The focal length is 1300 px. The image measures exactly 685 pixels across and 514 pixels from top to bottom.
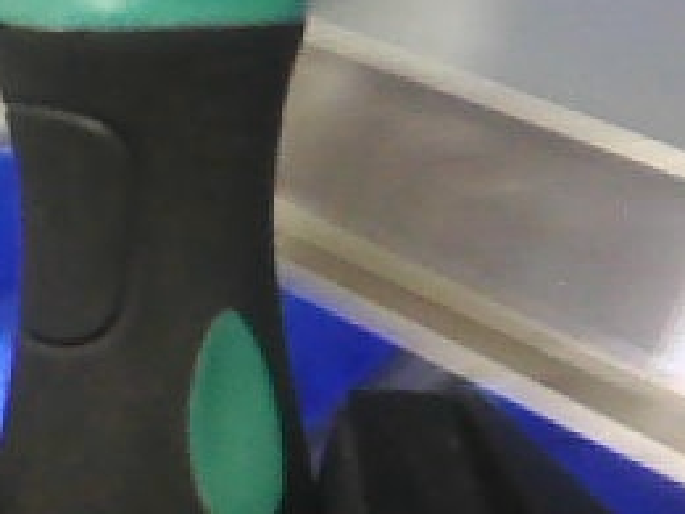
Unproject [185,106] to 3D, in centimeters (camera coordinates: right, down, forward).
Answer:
(-1.2, -1.2, 10.1)

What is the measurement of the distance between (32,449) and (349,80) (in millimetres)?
337

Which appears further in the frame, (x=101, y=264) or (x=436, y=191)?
(x=436, y=191)

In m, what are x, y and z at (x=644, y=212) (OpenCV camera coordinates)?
(0.086, -0.014, 0.393)

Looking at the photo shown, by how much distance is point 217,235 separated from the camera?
104 millimetres

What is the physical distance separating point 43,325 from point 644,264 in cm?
31.9

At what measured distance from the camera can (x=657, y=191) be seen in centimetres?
38.6

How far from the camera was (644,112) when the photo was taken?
0.435m

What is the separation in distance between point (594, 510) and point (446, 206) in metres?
0.334

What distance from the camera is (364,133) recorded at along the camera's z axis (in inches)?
17.16

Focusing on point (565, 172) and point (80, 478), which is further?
point (565, 172)

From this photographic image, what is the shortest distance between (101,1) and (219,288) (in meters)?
0.025

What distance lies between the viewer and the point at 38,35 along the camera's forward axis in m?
0.097

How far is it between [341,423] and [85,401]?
0.023 metres

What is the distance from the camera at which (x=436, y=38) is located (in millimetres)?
468

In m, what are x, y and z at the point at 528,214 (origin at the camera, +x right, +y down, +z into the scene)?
(0.057, -0.013, 0.415)

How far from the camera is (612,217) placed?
399mm

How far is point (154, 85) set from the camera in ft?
0.327

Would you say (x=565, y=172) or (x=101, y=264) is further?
(x=565, y=172)

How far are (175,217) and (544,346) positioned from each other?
1.138 feet

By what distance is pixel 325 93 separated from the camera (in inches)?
17.24
